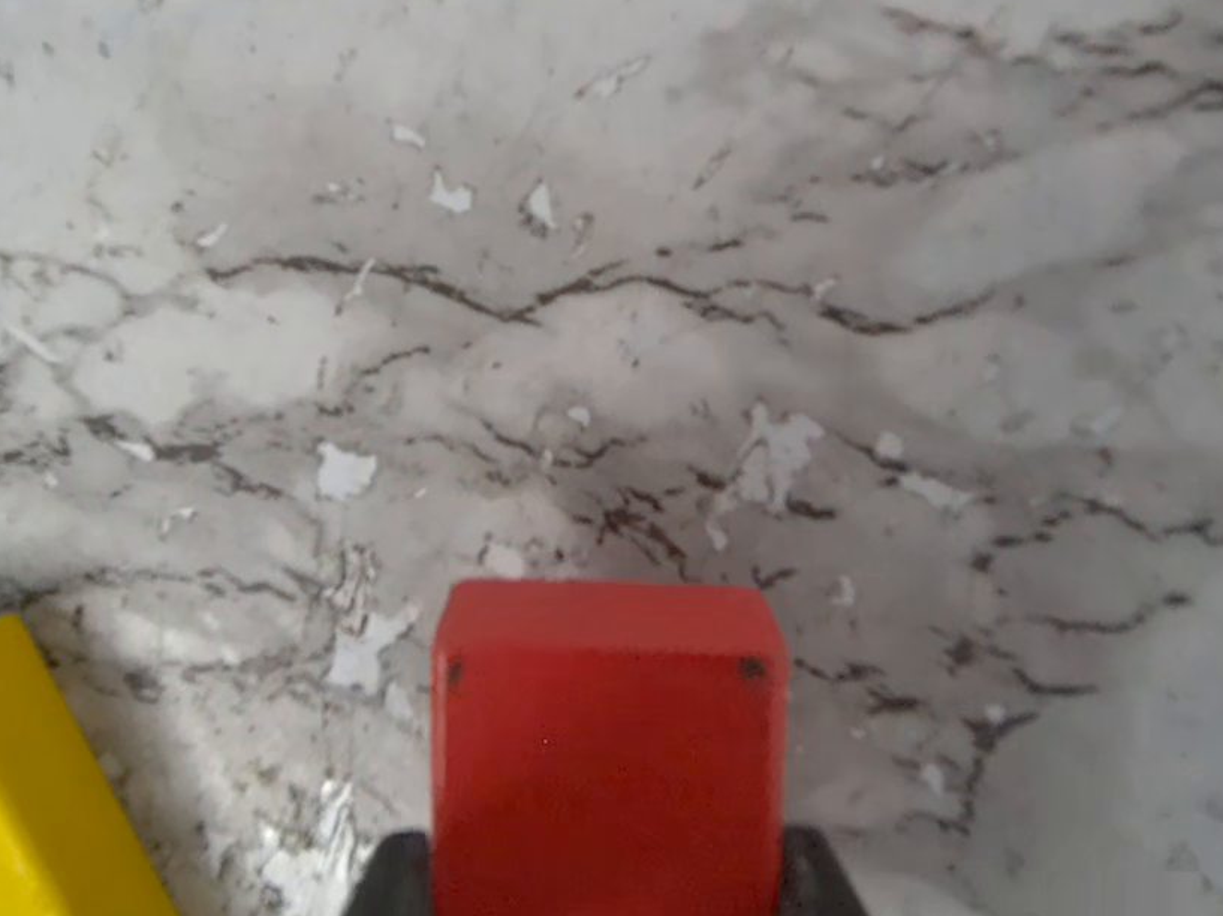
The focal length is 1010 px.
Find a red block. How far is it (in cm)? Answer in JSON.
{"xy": [614, 690], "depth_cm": 7.8}
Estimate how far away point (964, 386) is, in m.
0.11
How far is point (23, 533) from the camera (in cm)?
11.8
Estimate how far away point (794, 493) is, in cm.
11.1
